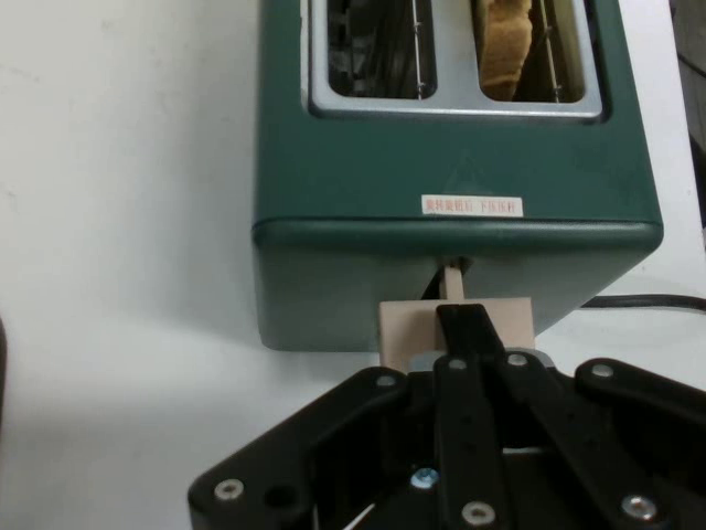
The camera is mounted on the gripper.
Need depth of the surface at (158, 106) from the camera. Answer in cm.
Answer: It's about 37.8 cm away.
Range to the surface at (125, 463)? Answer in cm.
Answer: About 31.0 cm.
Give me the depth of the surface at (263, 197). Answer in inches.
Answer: Looks like 7.6 in.
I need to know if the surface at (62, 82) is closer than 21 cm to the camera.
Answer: No
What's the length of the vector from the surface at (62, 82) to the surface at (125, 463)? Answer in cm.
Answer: ~21.3 cm
